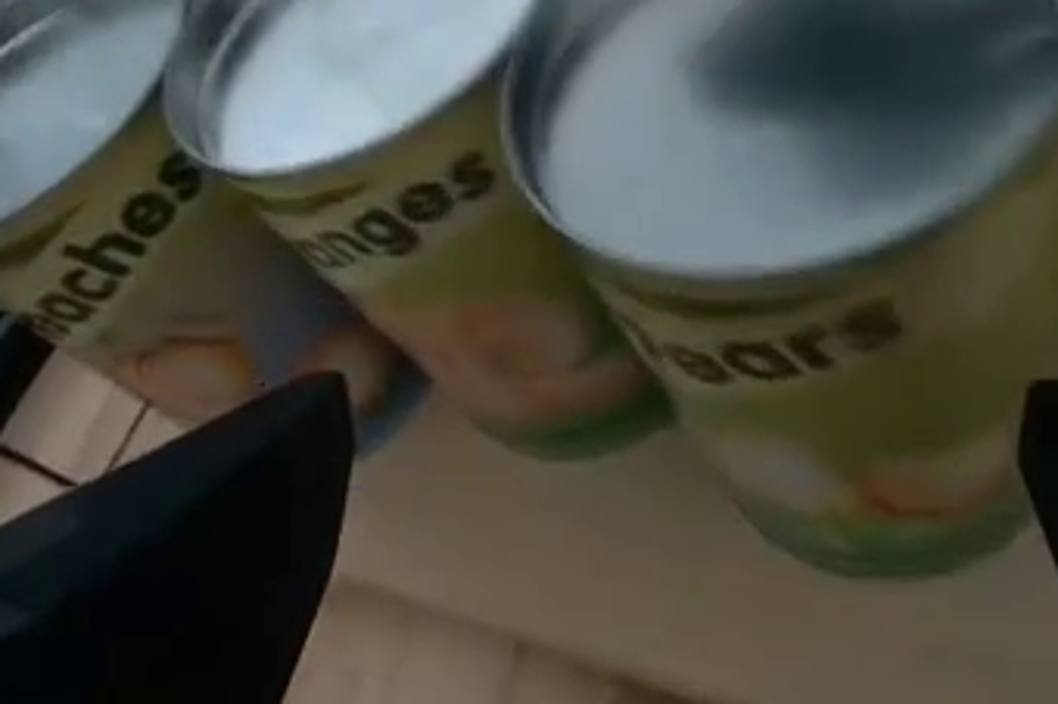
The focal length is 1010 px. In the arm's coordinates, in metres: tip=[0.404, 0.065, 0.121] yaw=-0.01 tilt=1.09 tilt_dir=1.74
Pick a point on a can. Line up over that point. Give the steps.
Can: at (801, 222)
Going straight down, the gripper lands at: (849, 678)
Error right in the image ≈ 0.014 m (as if seen from straight overhead; perspective puts the point's pixel left of the landing spot)
Error up in the image ≈ 0.016 m
Image right, in the arm's axes = (cos(yaw), sin(yaw)) = (cos(-0.01), sin(-0.01)) = (1.000, -0.010)
Image up, in the arm's axes = (-sin(yaw), cos(yaw)) = (0.010, 1.000)
Move = error right × image right + error up × image up = 0.014 × (1.000, -0.010) + 0.016 × (0.010, 1.000) = (0.014, 0.016) m
Goal = tip + move = (0.404, 0.065) + (0.014, 0.016) = (0.418, 0.081) m
Distance to move = √(0.014² + 0.016²) = 0.021 m
Lined up already (within 0.02 m)? 0.021 ≥ 0.02, so no
